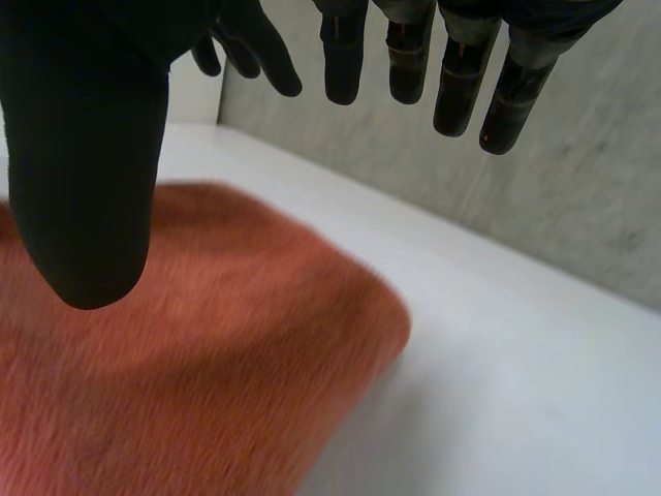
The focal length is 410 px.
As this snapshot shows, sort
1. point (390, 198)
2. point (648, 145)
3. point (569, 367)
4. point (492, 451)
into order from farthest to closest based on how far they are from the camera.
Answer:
1. point (390, 198)
2. point (648, 145)
3. point (569, 367)
4. point (492, 451)

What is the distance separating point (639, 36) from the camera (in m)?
0.468

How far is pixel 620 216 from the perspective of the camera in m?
0.510

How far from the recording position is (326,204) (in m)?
0.575

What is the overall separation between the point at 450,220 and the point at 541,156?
15.7 cm

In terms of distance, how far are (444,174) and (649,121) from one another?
255mm

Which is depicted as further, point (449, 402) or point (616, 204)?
point (616, 204)

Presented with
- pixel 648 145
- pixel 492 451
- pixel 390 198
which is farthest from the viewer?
pixel 390 198

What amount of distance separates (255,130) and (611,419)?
0.759m

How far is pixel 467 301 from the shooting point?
1.283 feet

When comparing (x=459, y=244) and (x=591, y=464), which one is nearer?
(x=591, y=464)

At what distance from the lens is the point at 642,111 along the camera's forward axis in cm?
47.8

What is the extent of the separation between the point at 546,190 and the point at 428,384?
405mm

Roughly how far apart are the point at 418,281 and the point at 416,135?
32.5cm

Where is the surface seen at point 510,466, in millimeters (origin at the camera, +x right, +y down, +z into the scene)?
(104, 125, 228)

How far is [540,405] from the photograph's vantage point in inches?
10.94

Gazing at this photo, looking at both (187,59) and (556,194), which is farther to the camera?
(187,59)

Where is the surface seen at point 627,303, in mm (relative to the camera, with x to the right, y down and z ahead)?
(381, 74, 511)

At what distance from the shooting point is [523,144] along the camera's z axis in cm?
56.1

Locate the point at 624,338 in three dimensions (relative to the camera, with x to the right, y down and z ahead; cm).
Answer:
(30.4, 9.6, 41.2)

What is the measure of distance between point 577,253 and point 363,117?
392 millimetres

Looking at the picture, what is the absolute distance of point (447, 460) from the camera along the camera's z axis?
0.222 metres

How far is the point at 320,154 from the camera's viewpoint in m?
0.766
